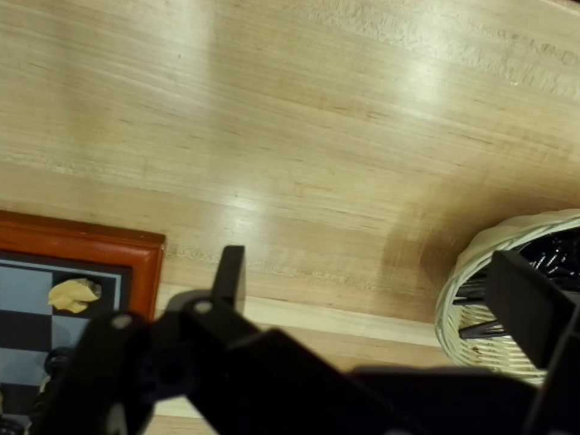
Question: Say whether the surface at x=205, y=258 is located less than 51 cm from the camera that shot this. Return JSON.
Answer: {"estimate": true}

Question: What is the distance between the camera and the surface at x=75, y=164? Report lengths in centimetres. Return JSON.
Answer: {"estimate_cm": 28.6}

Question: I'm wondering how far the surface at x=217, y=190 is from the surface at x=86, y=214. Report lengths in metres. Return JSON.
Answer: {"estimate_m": 0.091}

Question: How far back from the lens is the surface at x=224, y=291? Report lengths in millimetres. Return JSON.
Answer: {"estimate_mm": 123}

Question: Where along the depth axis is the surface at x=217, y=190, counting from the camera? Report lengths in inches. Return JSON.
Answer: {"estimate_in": 12.1}

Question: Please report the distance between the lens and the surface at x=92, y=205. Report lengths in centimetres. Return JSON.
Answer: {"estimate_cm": 30.2}

